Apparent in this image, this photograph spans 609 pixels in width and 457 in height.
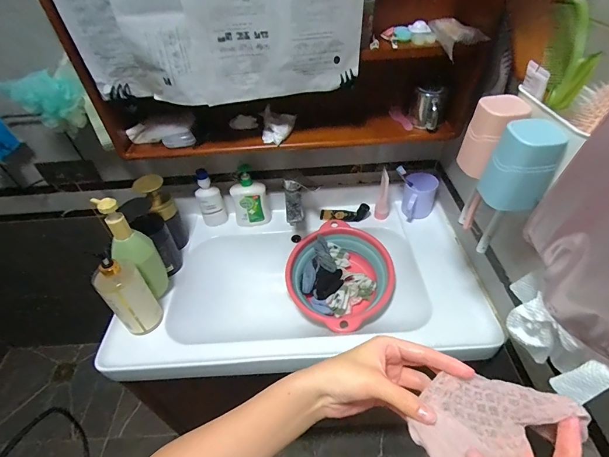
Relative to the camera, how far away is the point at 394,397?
277 mm

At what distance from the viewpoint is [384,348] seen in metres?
0.308

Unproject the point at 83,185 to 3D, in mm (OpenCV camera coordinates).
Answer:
(-674, -131, 995)

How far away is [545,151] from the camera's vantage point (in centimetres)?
36.7

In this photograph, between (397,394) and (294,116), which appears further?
(294,116)

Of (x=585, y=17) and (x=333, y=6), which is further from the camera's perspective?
(x=333, y=6)

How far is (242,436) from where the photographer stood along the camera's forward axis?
0.309m

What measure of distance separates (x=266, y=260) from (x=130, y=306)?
1.362 feet

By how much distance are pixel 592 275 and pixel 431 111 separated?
51.5 cm

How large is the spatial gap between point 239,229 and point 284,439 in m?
0.685

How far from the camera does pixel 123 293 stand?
62.2 centimetres

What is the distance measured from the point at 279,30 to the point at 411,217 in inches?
22.47

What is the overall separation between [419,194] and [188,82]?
2.014 feet

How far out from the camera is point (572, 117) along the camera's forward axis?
1.279ft

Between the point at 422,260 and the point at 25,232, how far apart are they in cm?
126.0

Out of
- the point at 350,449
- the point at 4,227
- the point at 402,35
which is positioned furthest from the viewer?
the point at 350,449

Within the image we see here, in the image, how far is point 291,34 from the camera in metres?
0.578

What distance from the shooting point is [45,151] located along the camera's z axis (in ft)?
2.846

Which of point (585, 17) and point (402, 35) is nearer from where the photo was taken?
point (585, 17)

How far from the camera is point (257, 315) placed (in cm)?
100.2

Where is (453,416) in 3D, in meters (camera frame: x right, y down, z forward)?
(0.123, 0.156, 0.271)

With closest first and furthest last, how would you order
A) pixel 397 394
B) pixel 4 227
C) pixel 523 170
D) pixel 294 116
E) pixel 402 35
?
pixel 397 394 < pixel 523 170 < pixel 402 35 < pixel 294 116 < pixel 4 227

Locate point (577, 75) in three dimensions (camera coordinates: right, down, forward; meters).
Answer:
(0.288, -0.161, 0.345)
